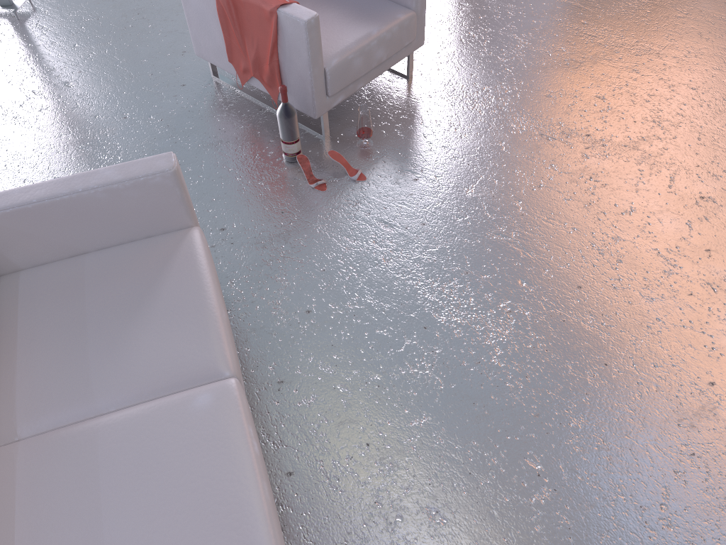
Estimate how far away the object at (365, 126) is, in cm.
334.6
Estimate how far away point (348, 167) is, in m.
3.22
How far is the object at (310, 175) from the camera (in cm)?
322.9
